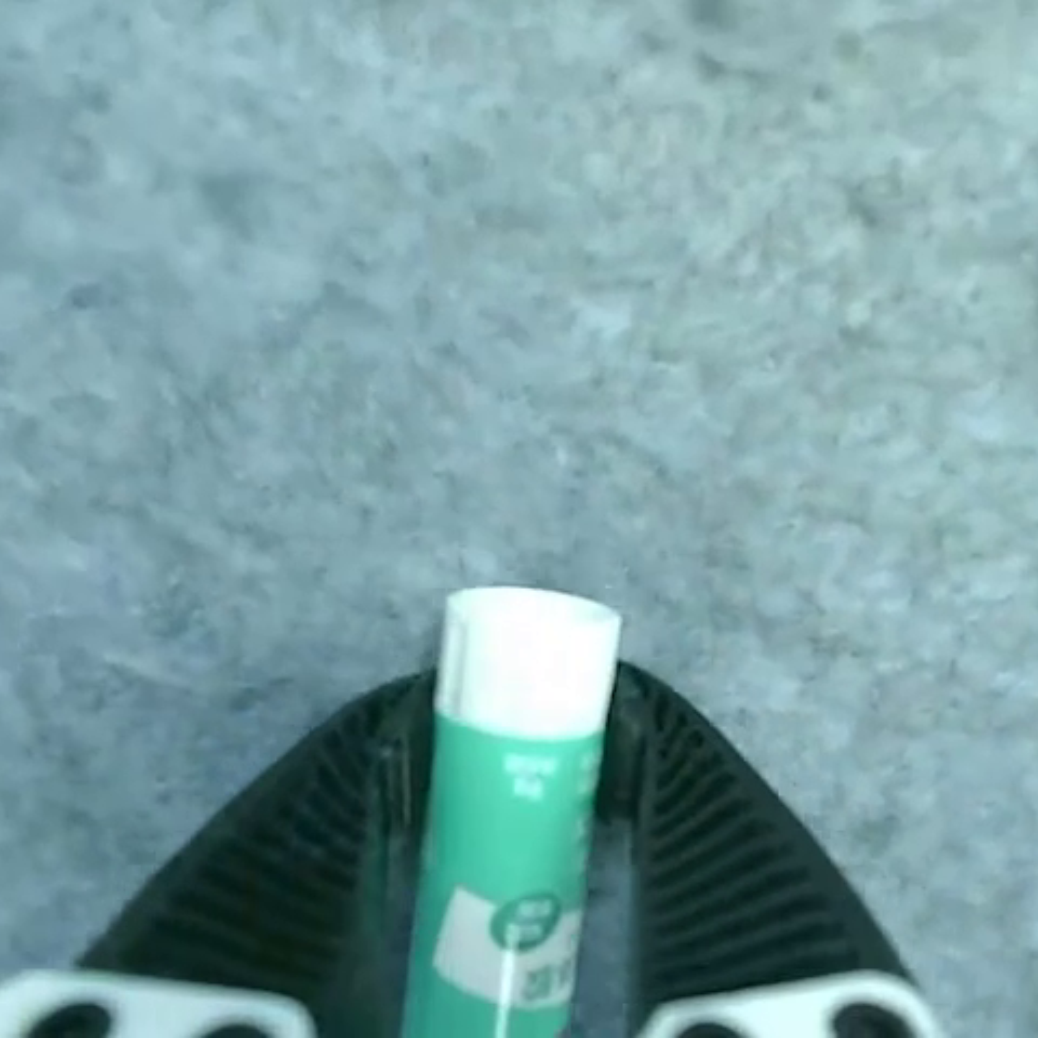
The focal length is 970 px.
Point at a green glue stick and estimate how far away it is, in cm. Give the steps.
Position in the image: (511, 831)
Edges: (430, 809), (591, 825)
Size in the image = √((591 - 430)² + (825 - 809)²) = 162 px
Real size ≈ 1.9 cm
Depth = focal length · real size / size in the image = 970 · 1.9 / 162 = 11.4 cm
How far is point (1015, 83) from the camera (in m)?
0.12
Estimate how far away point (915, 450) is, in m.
0.12
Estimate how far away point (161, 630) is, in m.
0.13
